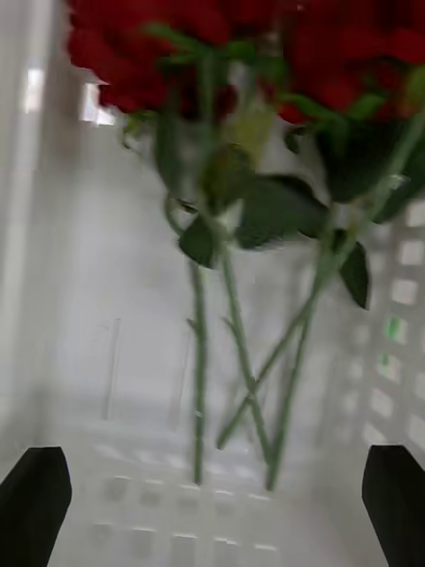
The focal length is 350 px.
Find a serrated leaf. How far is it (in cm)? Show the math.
Location: (198, 243)
Edge pixels: (186, 230), (214, 254)
Span in the image = sqrt((214 - 186)^2 + (254 - 230)^2) = 37 px
Physical span: about 2.0 cm
Depth = focal length * physical span / span in the image = 350 * 2.0 / 37 = 18.9 cm
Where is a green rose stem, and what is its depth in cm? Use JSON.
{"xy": [343, 254], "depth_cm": 22.1}
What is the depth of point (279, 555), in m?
0.205
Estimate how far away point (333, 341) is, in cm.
24.7
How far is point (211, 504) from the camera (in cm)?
23.6
